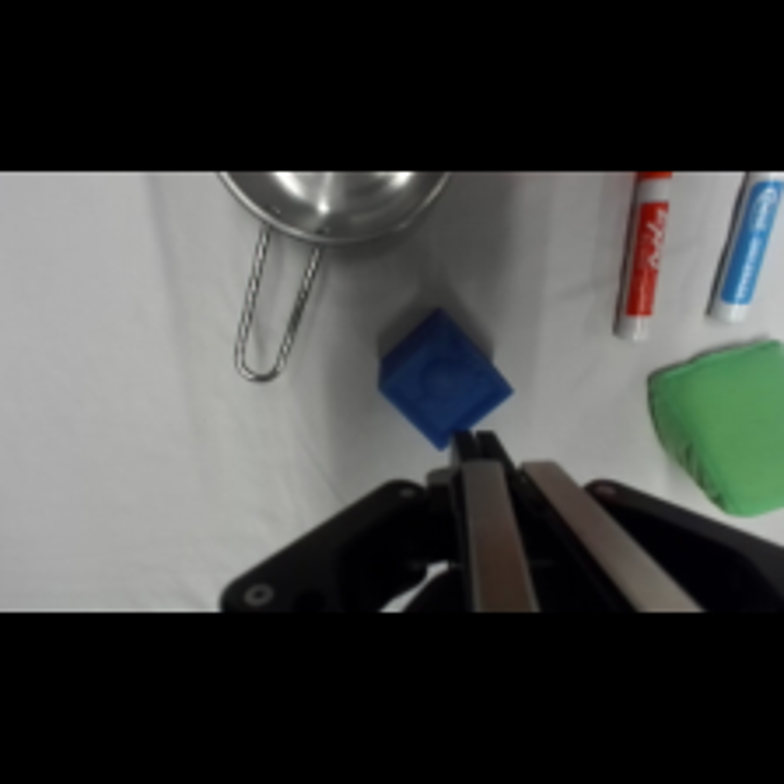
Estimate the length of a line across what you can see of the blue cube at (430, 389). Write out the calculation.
Actual span ≈ 5.8 cm
Opposite edges: (403, 415), (477, 346)
Apparent span = √((477 − 403)² + (415 − 346)²) = 101 px
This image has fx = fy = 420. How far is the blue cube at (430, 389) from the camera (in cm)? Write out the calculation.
Depth = focal length × actual span ÷ apparent span = 420 × 5.8 ÷ 101 = 24.1 cm
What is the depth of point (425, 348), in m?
0.239
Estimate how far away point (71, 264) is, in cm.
26.6
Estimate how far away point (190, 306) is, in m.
0.275
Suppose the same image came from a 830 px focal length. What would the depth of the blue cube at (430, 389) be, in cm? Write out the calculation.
Depth = focal length × actual span ÷ apparent span = 830 × 5.8 ÷ 101 = 47.7 cm
